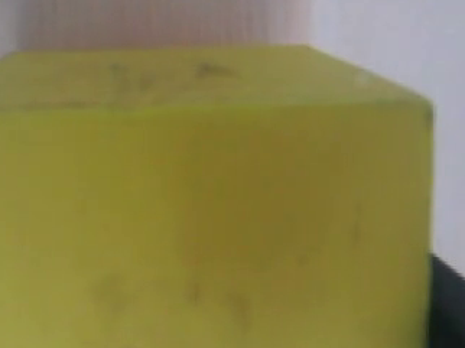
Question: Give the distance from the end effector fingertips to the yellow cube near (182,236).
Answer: The gap is 1.8 in.

